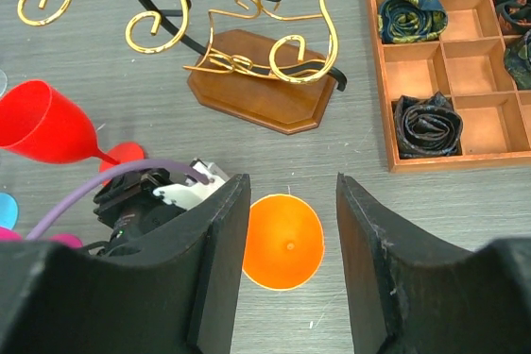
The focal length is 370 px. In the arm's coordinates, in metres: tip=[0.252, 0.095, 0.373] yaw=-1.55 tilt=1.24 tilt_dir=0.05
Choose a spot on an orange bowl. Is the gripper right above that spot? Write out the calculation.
Orange bowl: pixel (284, 243)
Where the gripper would land: (315, 238)
Error right in the picture ≈ -0.038 m
Error up in the picture ≈ 0.004 m
Picture right, in the arm's axes = (cos(yaw), sin(yaw)) = (cos(-1.55), sin(-1.55)) = (0.021, -1.000)
Picture up, in the arm's axes = (-sin(yaw), cos(yaw)) = (1.000, 0.021)
Move = error right · picture right + error up · picture up = -0.038 · (0.021, -1.000) + 0.004 · (1.000, 0.021) = (0.003, 0.038) m
Goal = tip + move = (0.252, 0.095) + (0.003, 0.038) = (0.255, 0.133) m
Length of the move = √(0.003² + 0.038²) = 0.038 m
Lined up (within 0.02 m)? 0.038 ≥ 0.02, so no
